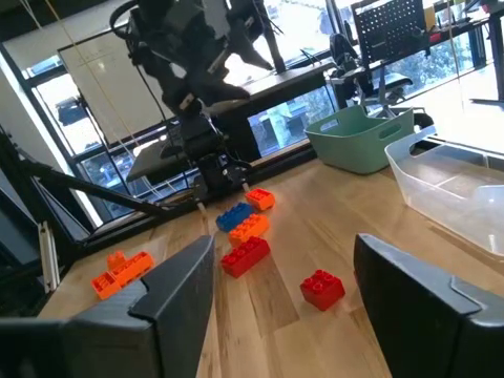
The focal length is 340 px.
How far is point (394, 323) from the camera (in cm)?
8.1
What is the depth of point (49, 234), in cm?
70.5
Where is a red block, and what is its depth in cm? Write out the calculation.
Pixel: (323, 292)
Edges: (308, 301), (336, 277)
Apparent span = √((336 - 308)² + (301 - 277)²) = 37 px
Physical span ≈ 3.8 cm
Distance from the camera = focal length · physical span / apparent span = 340 · 3.8 / 37 = 34.9 cm
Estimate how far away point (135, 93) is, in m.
3.062
